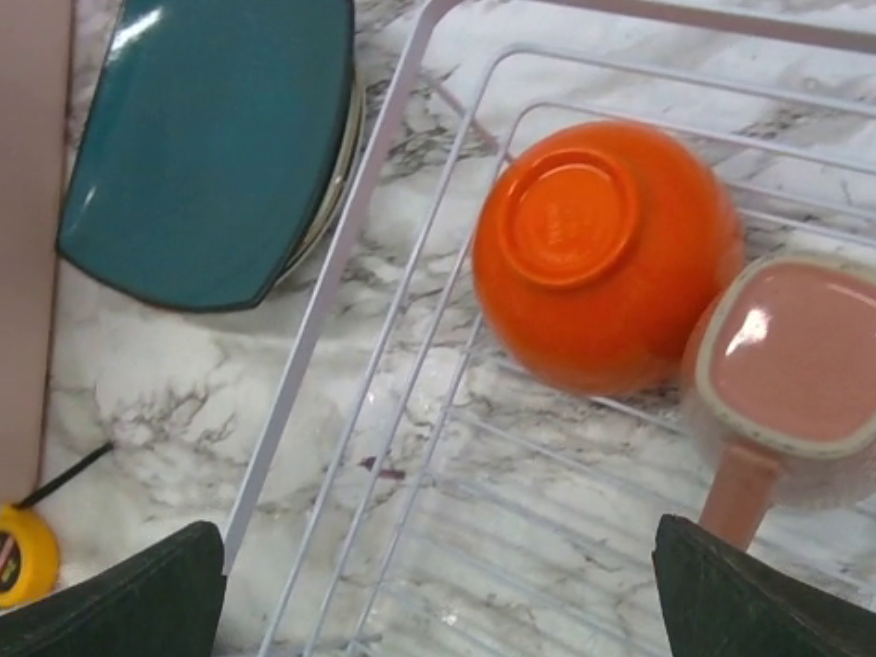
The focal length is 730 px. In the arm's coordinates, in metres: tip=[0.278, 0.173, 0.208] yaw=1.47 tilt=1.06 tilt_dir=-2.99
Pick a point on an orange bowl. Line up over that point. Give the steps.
Orange bowl: pixel (600, 247)
Going straight down, the gripper lands at: (630, 535)
Gap right in the image ≈ 0.011 m (as if seen from straight overhead; perspective puts the point's pixel left of the landing spot)
Gap up in the image ≈ 0.099 m
Image right, in the arm's axes = (cos(yaw), sin(yaw)) = (cos(1.47), sin(1.47)) = (0.101, 0.995)
Image up, in the arm's axes = (-sin(yaw), cos(yaw)) = (-0.995, 0.101)
Move = gap right × image right + gap up × image up = 0.011 × (0.101, 0.995) + 0.099 × (-0.995, 0.101) = (-0.097, 0.021) m
New position = tip + move = (0.278, 0.173) + (-0.097, 0.021) = (0.181, 0.194) m
Length of the move = √((-0.097)² + 0.021²) = 0.099 m
Lined up before the move (within 0.02 m)? 0.099 ≥ 0.02, so no
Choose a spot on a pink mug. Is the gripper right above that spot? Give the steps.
Pink mug: pixel (813, 372)
Going straight down, the gripper lands at: (630, 535)
Gap right in the image ≈ 0.073 m
Gap up in the image ≈ 0.039 m
Image right, in the arm's axes = (cos(yaw), sin(yaw)) = (cos(1.47), sin(1.47)) = (0.101, 0.995)
Image up, in the arm's axes = (-sin(yaw), cos(yaw)) = (-0.995, 0.101)
Move = gap right × image right + gap up × image up = 0.073 × (0.101, 0.995) + 0.039 × (-0.995, 0.101) = (-0.031, 0.077) m
New position = tip + move = (0.278, 0.173) + (-0.031, 0.077) = (0.247, 0.250) m
Length of the move = √((-0.031)² + 0.077²) = 0.083 m
Lined up (within 0.02 m)? 0.083 ≥ 0.02, so no
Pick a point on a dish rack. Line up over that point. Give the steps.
Dish rack: pixel (299, 372)
Going straight down, the gripper lands at: (630, 535)
Gap right in the image ≈ -0.097 m
Gap up in the image ≈ 0.061 m
Image right, in the arm's axes = (cos(yaw), sin(yaw)) = (cos(1.47), sin(1.47)) = (0.101, 0.995)
Image up, in the arm's axes = (-sin(yaw), cos(yaw)) = (-0.995, 0.101)
Move = gap right × image right + gap up × image up = -0.097 × (0.101, 0.995) + 0.061 × (-0.995, 0.101) = (-0.070, -0.090) m
New position = tip + move = (0.278, 0.173) + (-0.070, -0.090) = (0.208, 0.083) m
Length of the move = √((-0.070)² + (-0.090)²) = 0.114 m
Lined up before the move (within 0.02 m)? 0.114 ≥ 0.02, so no
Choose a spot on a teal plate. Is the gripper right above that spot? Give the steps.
Teal plate: pixel (210, 140)
Going straight down, the gripper lands at: (630, 535)
Gap right in the image ≈ -0.212 m
Gap up in the image ≈ 0.217 m
Image right, in the arm's axes = (cos(yaw), sin(yaw)) = (cos(1.47), sin(1.47)) = (0.101, 0.995)
Image up, in the arm's axes = (-sin(yaw), cos(yaw)) = (-0.995, 0.101)
Move = gap right × image right + gap up × image up = -0.212 × (0.101, 0.995) + 0.217 × (-0.995, 0.101) = (-0.237, -0.189) m
New position = tip + move = (0.278, 0.173) + (-0.237, -0.189) = (0.041, -0.016) m
Length of the move = √((-0.237)² + (-0.189)²) = 0.303 m
Lined up (within 0.02 m)? 0.303 ≥ 0.02, so no
